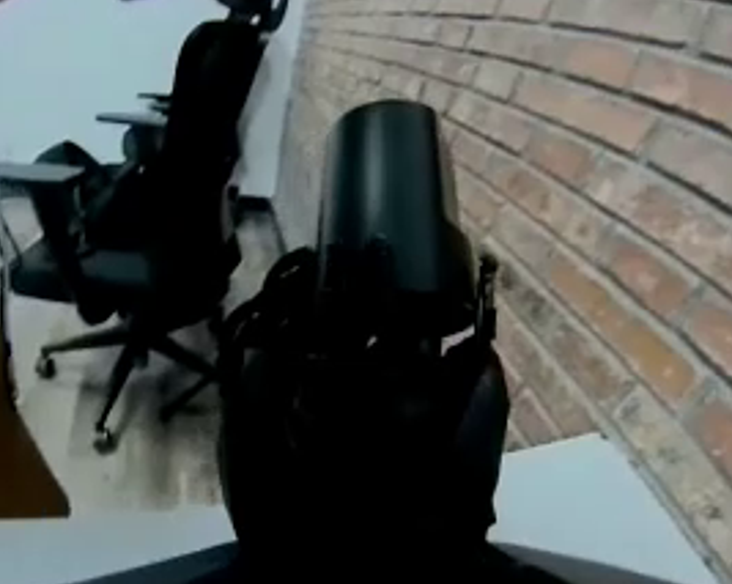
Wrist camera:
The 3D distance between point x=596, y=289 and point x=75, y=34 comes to 237.1 cm.
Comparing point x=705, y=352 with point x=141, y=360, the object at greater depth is point x=141, y=360.
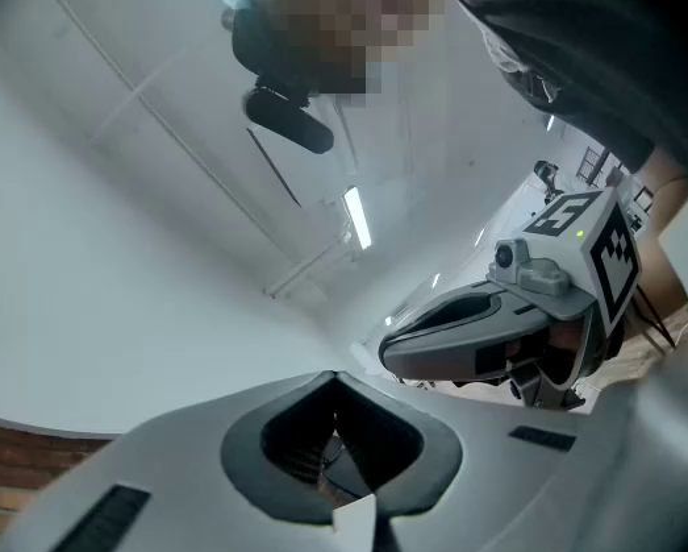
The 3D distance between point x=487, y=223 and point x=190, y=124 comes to 596.8 cm.
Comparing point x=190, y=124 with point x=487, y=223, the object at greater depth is point x=487, y=223.
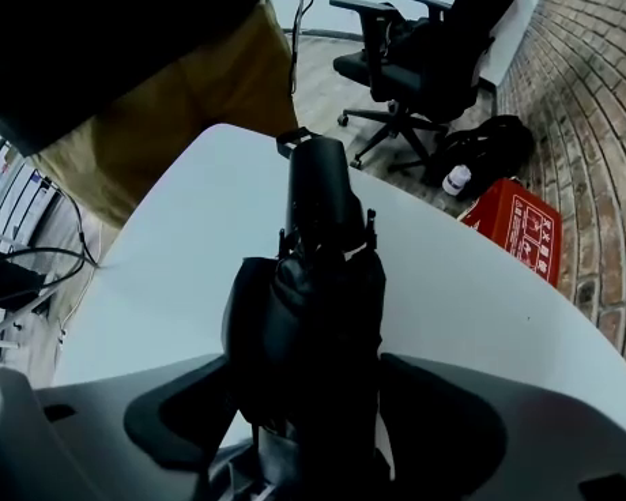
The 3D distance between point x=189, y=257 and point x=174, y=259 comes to 1.4 cm.
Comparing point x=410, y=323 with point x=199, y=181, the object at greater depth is point x=199, y=181.
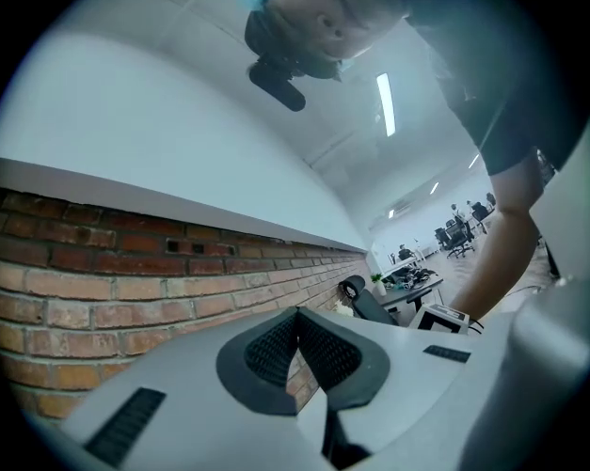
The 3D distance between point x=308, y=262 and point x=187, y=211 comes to 69.2 cm.
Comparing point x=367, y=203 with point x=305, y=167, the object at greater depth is point x=367, y=203.
